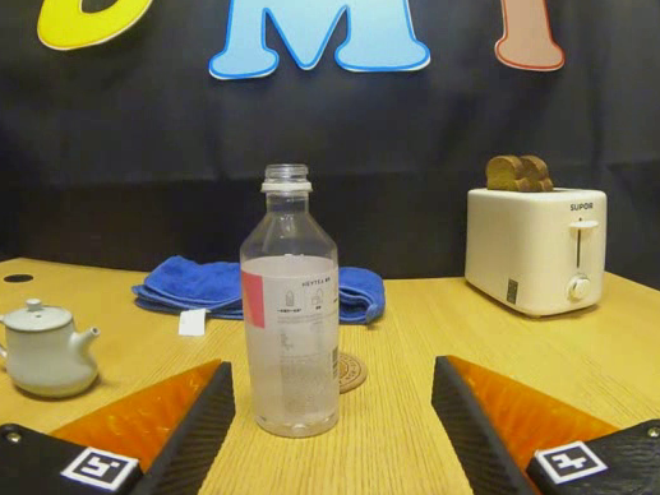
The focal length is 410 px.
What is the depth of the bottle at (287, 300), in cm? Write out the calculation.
Real size ~ 5.2 cm
Edge pixels: (242, 302), (337, 299)
Size in pixels = sqrt((337 - 242)**2 + (302 - 299)**2) = 95 px
Depth = focal length * real size / size in pixels = 410 * 5.2 / 95 = 22.4 cm
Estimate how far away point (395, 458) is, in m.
0.189
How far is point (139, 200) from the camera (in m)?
0.616
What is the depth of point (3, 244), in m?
0.633
